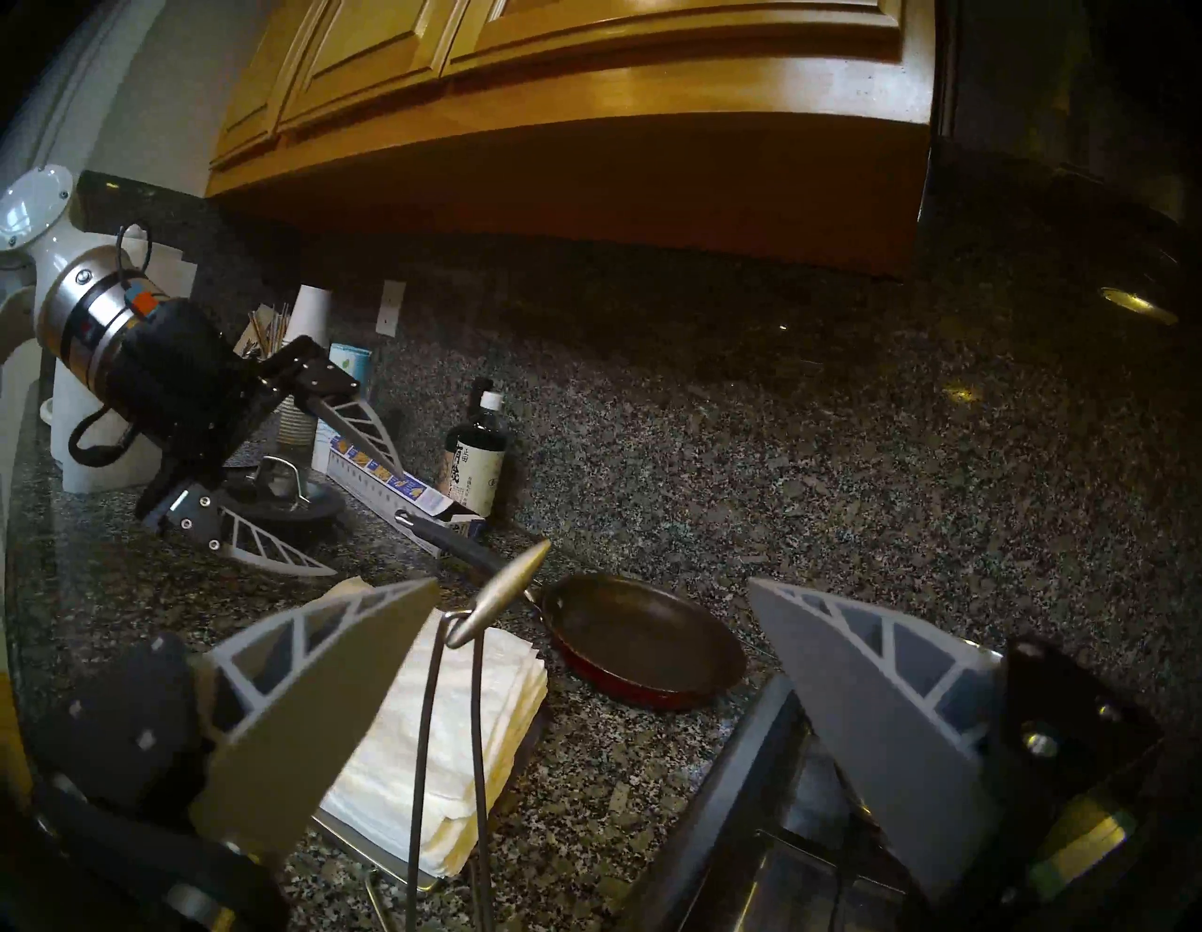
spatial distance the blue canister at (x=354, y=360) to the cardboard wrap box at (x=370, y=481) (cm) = 22.1
